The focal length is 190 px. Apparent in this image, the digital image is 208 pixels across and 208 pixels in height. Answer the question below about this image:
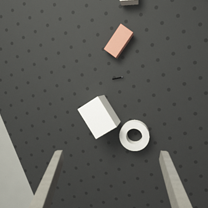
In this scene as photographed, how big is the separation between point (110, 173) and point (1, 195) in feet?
3.961

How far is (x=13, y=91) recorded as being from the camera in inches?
17.13

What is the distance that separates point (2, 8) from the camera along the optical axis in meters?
0.419

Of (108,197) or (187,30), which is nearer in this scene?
(187,30)

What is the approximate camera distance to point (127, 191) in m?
0.397

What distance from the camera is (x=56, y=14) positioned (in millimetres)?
392

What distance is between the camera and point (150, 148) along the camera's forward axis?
37.5 centimetres

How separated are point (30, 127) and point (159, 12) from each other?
14.40 inches

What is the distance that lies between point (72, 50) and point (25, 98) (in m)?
0.151

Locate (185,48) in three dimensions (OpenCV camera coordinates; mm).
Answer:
(153, -104, 339)

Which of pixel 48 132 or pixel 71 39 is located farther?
pixel 48 132

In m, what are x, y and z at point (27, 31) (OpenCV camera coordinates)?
(-0.163, -0.156, 0.411)

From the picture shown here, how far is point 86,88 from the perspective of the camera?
394 millimetres

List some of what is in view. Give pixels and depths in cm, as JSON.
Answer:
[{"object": "box", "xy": [99, 116], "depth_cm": 34.1}, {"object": "block", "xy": [119, 40], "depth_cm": 35.1}, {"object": "bolt", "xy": [118, 78], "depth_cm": 37.2}]

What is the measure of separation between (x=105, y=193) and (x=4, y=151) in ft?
3.448

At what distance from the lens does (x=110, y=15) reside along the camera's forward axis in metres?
0.366

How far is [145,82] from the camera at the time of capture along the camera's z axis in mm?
363
